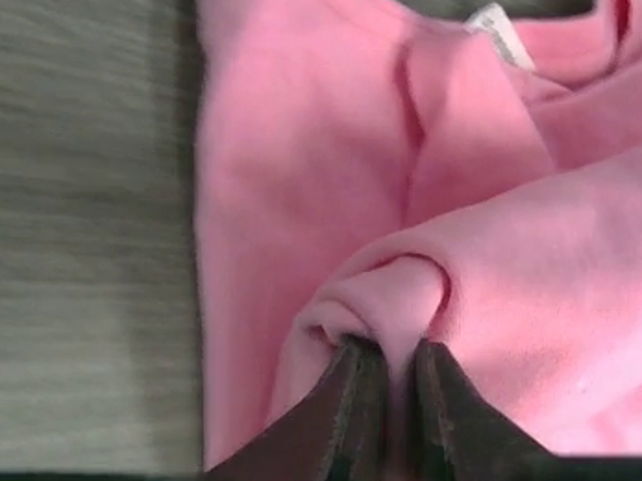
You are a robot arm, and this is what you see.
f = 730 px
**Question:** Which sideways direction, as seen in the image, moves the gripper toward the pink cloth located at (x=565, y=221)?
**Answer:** Right.

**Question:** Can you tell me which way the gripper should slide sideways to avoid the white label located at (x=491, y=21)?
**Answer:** Left.

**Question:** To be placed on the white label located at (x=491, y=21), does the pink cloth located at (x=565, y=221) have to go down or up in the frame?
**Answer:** Up.

